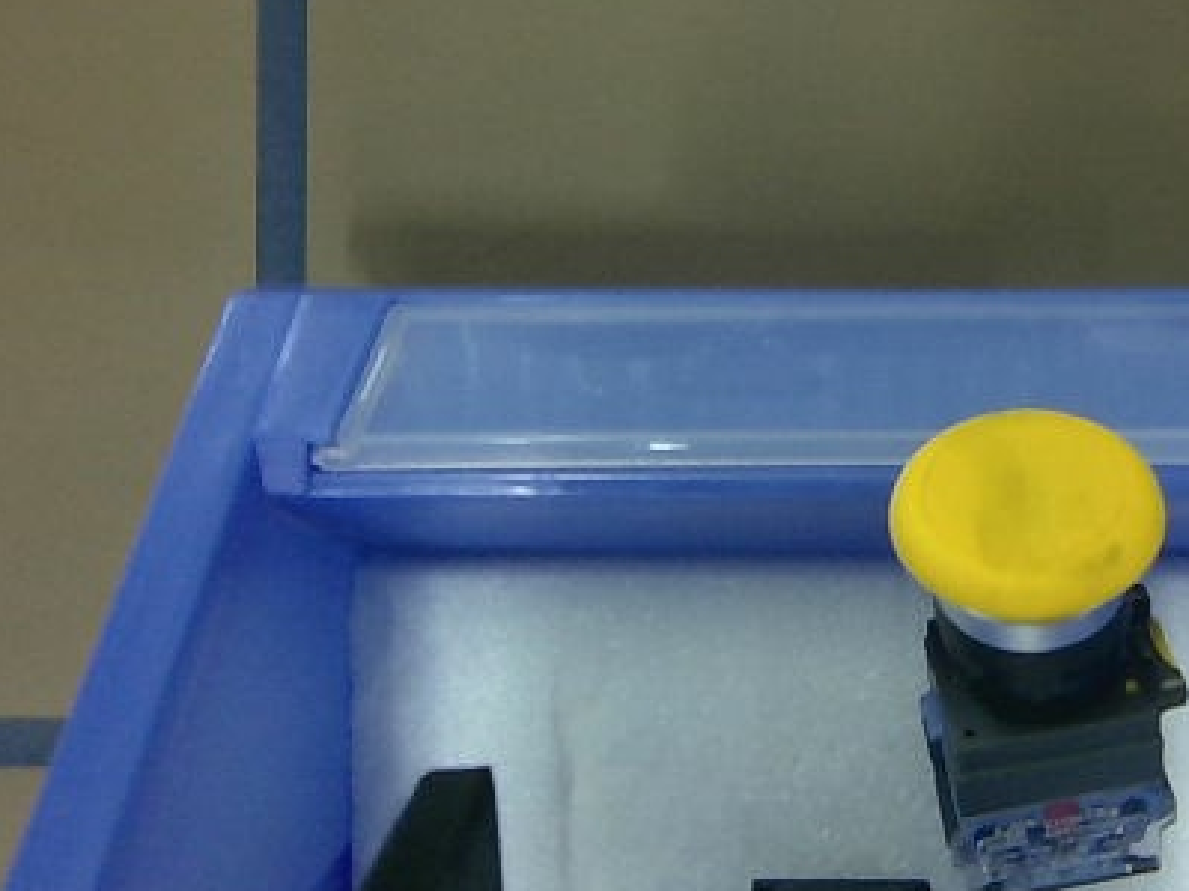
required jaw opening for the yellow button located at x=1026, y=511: 1.5 in.
